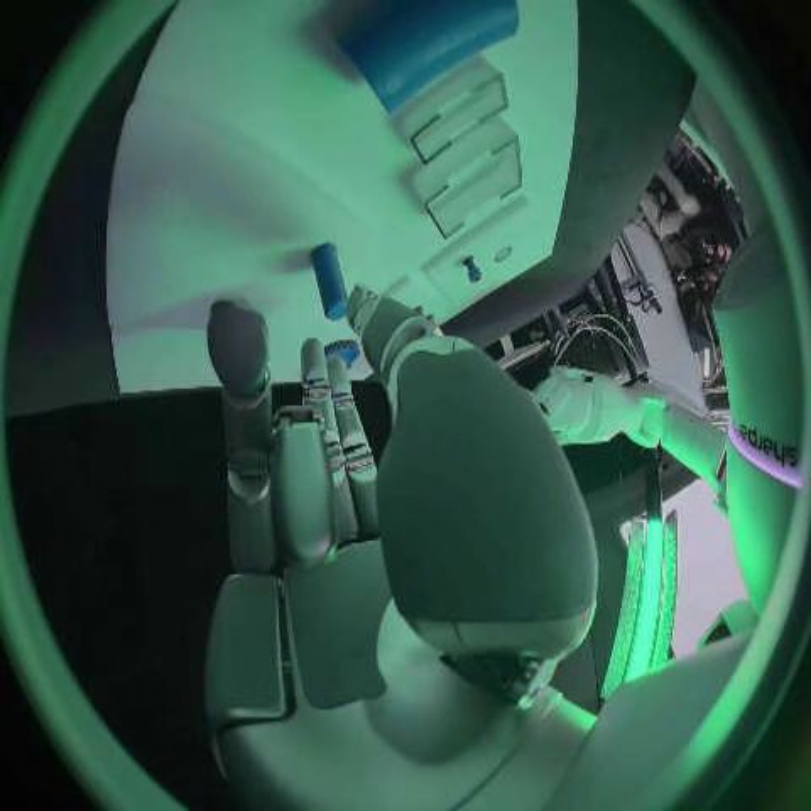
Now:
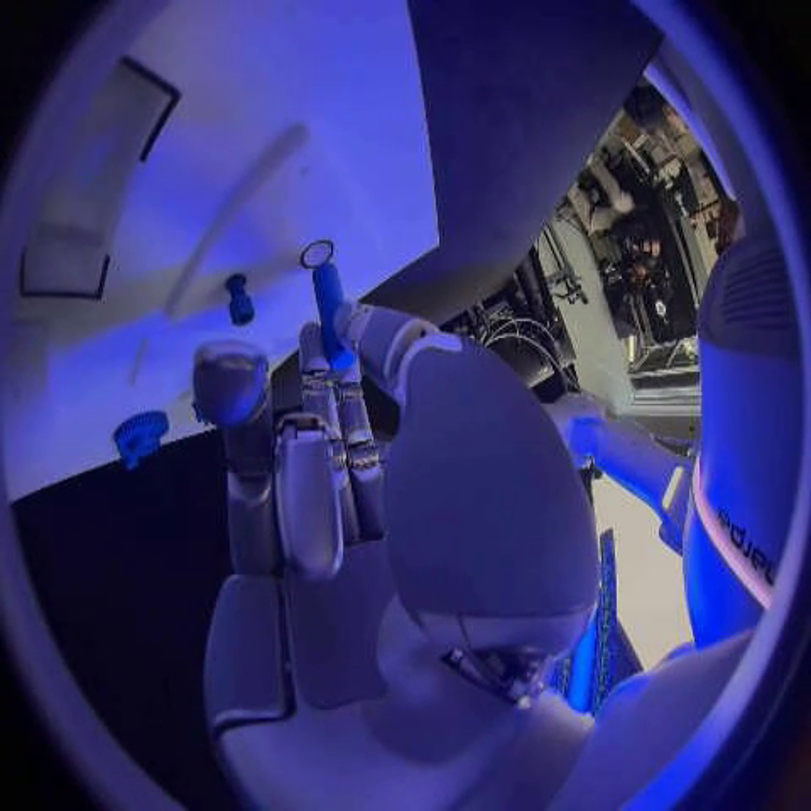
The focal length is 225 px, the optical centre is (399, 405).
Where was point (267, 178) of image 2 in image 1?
[505, 214]
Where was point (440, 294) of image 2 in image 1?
[540, 293]
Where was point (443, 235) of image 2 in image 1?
[555, 246]
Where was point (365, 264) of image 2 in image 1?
[514, 264]
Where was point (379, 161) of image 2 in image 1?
[542, 212]
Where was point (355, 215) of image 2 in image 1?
[523, 236]
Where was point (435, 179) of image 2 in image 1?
[559, 220]
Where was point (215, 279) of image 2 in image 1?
[462, 254]
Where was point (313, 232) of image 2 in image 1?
[506, 242]
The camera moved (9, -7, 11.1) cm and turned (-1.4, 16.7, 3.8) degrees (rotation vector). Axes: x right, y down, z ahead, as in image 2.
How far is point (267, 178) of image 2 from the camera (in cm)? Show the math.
Same point in image 1: (505, 214)
Lens distortion: too large to triangulate
Estimated depth ≈ 6.5 cm
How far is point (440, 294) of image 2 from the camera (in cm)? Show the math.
Same point in image 1: (540, 293)
Lens distortion: too large to triangulate
Estimated depth ≈ 35.0 cm
